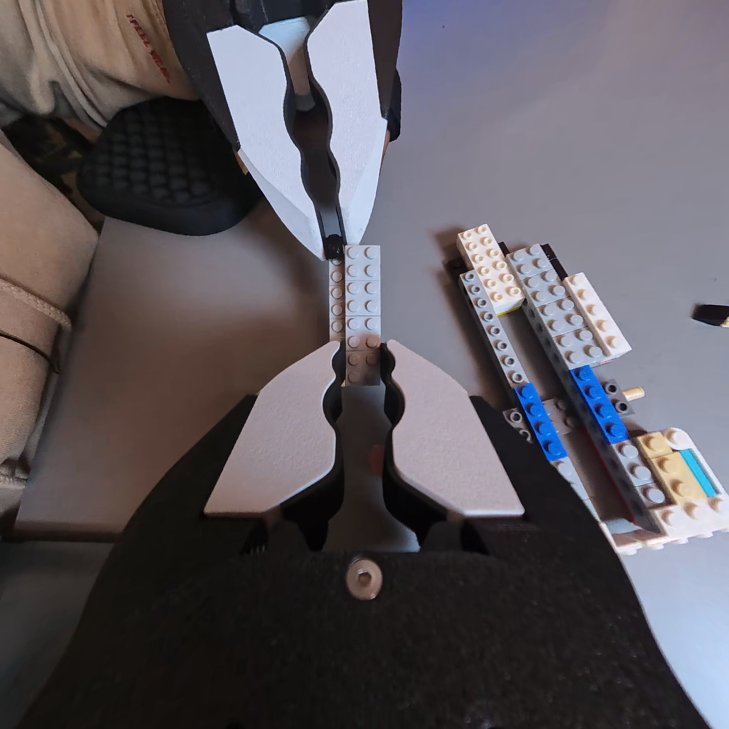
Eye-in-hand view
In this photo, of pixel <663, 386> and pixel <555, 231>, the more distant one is pixel <555, 231>.
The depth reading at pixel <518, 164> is 19cm.
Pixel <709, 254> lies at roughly 15cm from the camera.
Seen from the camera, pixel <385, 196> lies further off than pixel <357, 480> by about 5cm.
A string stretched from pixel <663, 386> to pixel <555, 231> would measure 9cm.
